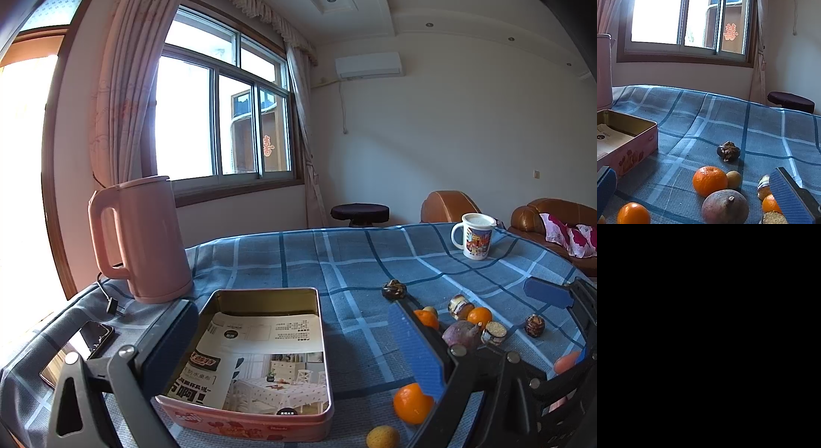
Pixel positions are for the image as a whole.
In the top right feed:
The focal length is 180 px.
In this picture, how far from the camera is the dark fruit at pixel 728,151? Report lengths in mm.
316mm
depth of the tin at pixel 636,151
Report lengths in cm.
28.2cm
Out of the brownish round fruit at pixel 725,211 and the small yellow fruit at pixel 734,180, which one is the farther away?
the small yellow fruit
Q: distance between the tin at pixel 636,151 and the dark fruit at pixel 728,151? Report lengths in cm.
15.7cm
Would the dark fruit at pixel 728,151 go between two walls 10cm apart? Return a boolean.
true
